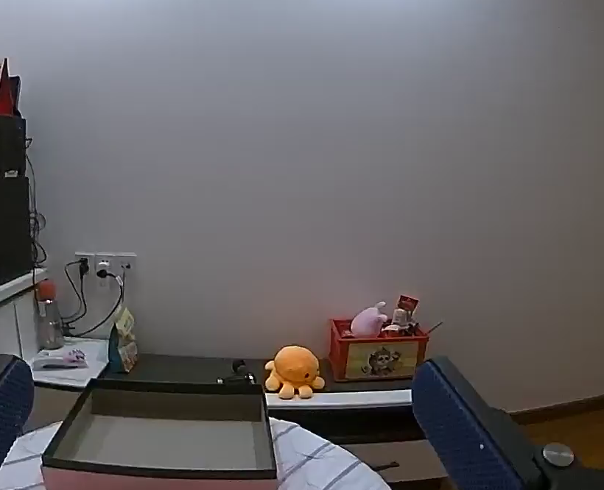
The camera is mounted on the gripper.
**Which of the spot at pixel (306, 366) and the spot at pixel (422, 307) is at the front, depth-wise?
A) the spot at pixel (422, 307) B) the spot at pixel (306, 366)**
B)

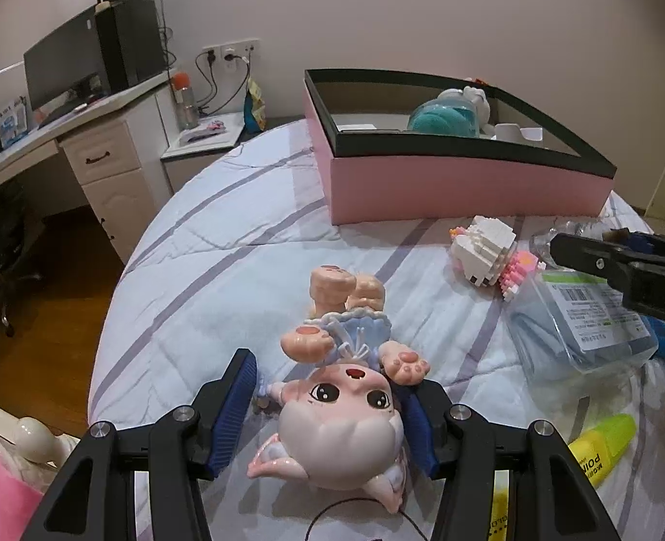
**Which of the spot at pixel (557, 226) and the spot at pixel (360, 136) is at the front, depth-wise?
A) the spot at pixel (557, 226) B) the spot at pixel (360, 136)**
B)

